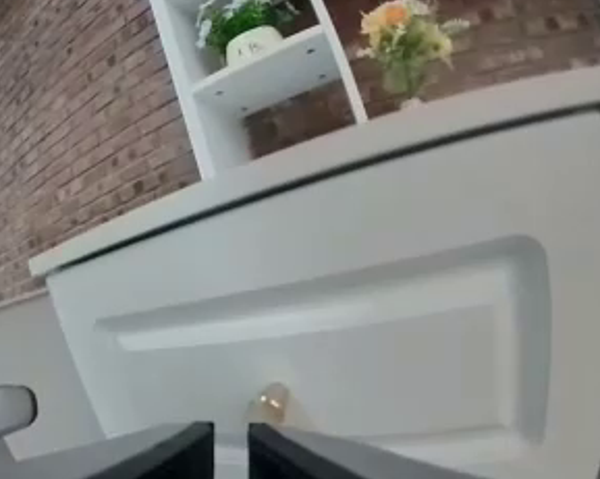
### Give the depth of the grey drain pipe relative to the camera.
I can't spot any grey drain pipe.

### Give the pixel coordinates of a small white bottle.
I can't tell, because I don't see any small white bottle.

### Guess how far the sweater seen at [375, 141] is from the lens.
I can't spot any sweater.

### Checking: how far is the knob from my camera right now?
16.3 cm

